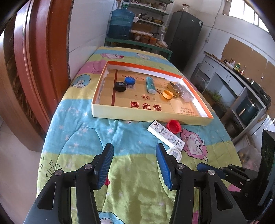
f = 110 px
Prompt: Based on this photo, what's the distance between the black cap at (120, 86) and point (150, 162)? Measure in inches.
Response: 7.0

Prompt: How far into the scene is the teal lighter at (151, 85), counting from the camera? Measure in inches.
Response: 11.1

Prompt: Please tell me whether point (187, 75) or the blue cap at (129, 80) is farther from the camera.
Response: point (187, 75)

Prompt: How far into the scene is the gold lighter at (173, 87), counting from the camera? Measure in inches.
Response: 12.1

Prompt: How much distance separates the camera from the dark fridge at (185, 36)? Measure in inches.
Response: 60.7

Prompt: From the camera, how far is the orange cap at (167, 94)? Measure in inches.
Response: 11.5

